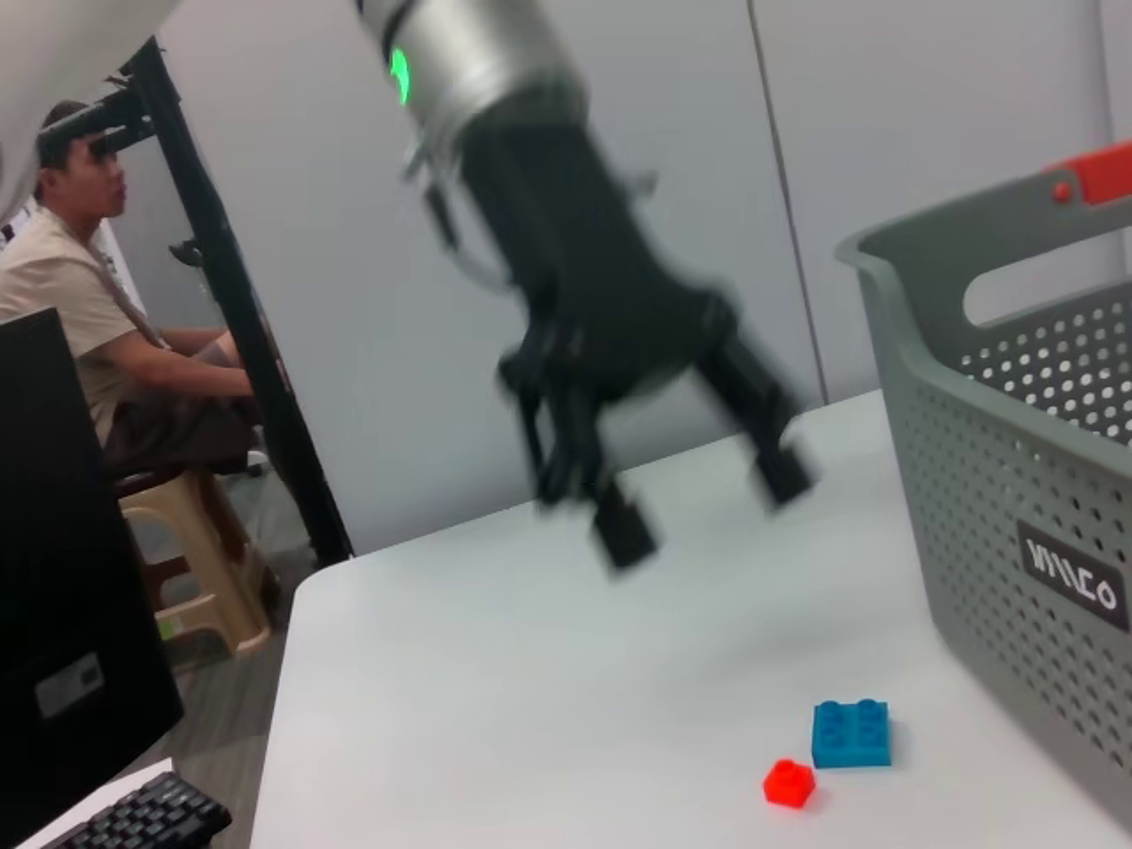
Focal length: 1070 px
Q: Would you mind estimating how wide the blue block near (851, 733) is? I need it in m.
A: approximately 0.031m
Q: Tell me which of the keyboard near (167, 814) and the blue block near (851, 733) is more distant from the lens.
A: the keyboard
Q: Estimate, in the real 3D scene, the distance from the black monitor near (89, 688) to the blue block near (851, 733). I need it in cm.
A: approximately 58.0cm
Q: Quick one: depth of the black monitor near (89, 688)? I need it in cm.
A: approximately 78.9cm
